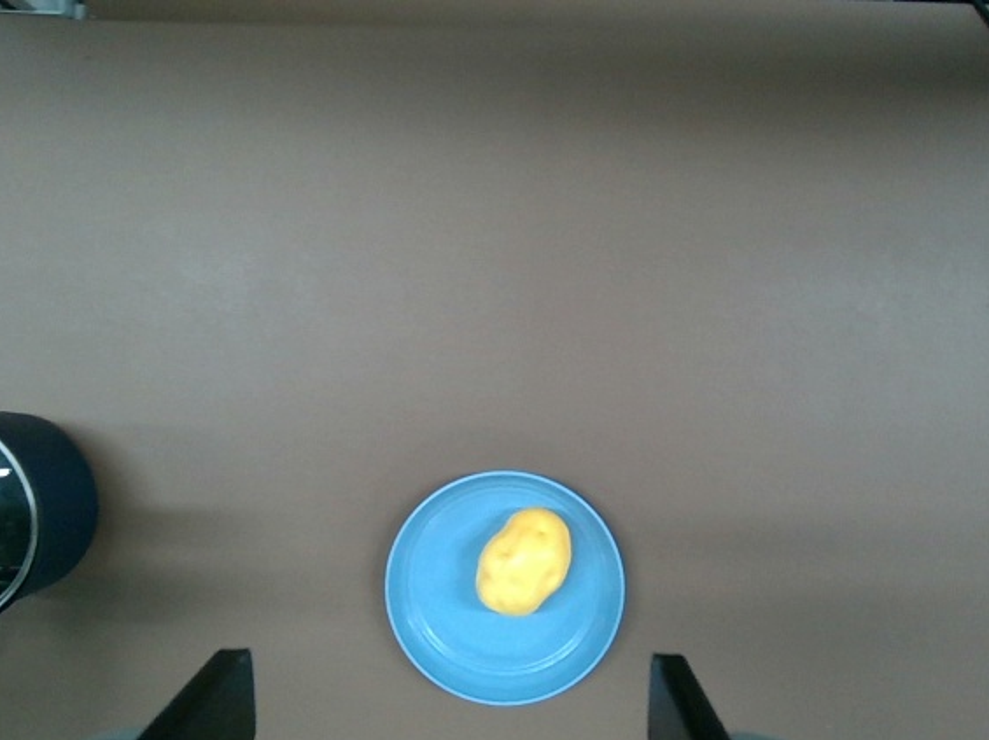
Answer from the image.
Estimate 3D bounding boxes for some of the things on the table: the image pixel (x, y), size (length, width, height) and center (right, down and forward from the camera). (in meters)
1. blue plate: [473, 653]; [0.197, 0.194, 0.019]; [0.008, 0.185, 0.566] m

